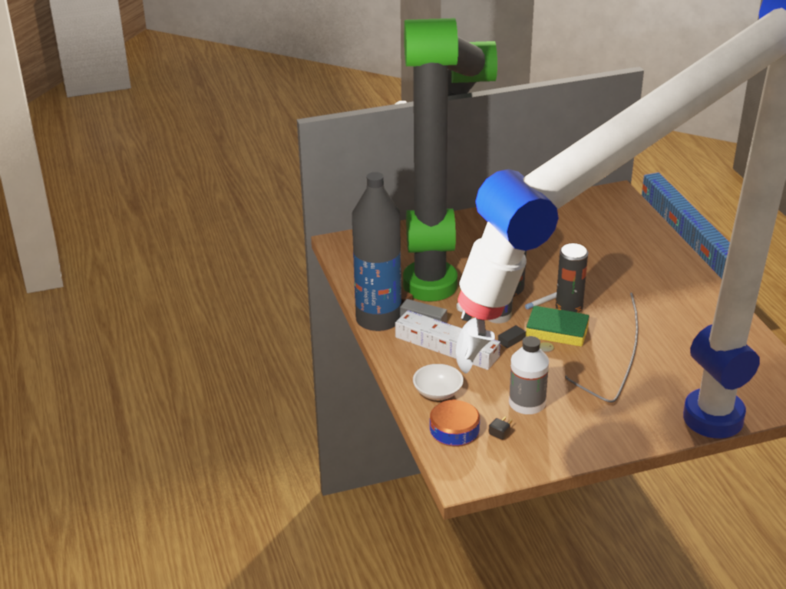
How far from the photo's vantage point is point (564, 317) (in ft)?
7.519

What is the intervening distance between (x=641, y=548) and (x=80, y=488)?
4.531 ft

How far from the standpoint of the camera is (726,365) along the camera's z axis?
77.03 inches

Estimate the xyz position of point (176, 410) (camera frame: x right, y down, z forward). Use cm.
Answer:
(-58.4, 31.3, 329.2)

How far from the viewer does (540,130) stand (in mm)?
2616

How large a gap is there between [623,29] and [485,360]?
2.578 meters

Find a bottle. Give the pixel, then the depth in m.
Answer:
[377,257], 2.213 m

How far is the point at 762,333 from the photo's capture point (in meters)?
2.289

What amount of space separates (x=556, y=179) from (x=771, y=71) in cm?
38.1

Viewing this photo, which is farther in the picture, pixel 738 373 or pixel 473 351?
pixel 738 373

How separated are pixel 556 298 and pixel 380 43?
2.805 m

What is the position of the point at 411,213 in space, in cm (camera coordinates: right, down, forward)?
(3.6, -15.4, 232.5)

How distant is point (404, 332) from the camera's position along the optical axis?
7.460ft

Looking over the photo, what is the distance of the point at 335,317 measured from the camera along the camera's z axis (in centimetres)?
272.5

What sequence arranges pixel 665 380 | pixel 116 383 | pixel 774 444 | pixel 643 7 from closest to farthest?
pixel 665 380 < pixel 774 444 < pixel 116 383 < pixel 643 7

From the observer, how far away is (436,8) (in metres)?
3.049

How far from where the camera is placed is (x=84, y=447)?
3177mm

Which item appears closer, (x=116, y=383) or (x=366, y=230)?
(x=366, y=230)
